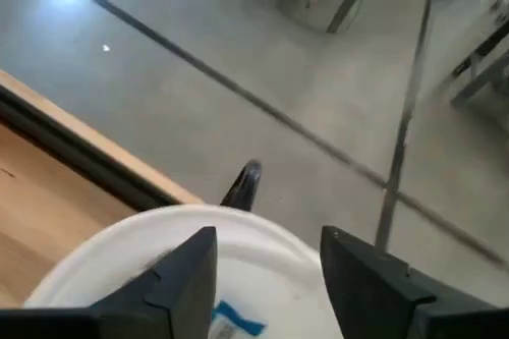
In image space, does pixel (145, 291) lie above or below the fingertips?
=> below
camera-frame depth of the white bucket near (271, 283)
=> 17.1cm
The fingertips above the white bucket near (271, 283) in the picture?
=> yes
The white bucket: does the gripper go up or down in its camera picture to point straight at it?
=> down
